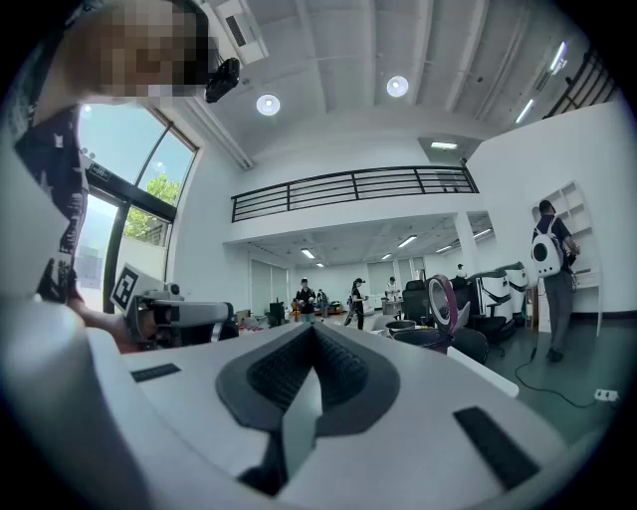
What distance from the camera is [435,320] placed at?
0.67 m

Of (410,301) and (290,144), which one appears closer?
(410,301)

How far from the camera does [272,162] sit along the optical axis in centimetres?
387.4

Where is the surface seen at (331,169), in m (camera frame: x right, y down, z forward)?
(0.379, -2.018, 3.467)

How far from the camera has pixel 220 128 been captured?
2.82m

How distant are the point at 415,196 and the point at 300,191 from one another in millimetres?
2572

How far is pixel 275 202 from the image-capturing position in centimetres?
351.1

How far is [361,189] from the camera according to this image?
3181 millimetres

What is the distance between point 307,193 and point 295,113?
281.9cm

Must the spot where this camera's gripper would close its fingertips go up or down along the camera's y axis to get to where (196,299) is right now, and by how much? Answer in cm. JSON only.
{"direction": "down", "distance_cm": 89.0}

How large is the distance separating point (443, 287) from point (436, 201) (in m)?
3.08

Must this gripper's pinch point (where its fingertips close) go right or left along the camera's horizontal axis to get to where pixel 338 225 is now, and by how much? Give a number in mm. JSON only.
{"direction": "right", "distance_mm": 442}

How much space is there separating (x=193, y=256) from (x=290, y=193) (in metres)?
2.52

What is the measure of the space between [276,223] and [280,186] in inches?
42.29

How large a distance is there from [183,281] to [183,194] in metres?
1.74

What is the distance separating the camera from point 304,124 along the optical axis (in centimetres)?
376.9

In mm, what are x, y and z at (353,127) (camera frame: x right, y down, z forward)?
(1054, -3521, 3501)

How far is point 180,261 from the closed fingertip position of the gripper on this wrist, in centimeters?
323.4

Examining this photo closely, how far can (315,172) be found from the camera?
11.565 ft

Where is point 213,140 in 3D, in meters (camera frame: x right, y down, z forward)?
(-2.694, -2.877, 2.948)

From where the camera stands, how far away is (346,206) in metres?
2.91

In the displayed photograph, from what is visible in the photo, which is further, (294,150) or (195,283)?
(294,150)

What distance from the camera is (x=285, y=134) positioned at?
380.8 cm

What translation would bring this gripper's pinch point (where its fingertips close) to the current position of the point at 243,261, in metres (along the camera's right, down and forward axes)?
(-2.083, 0.244, 3.934)
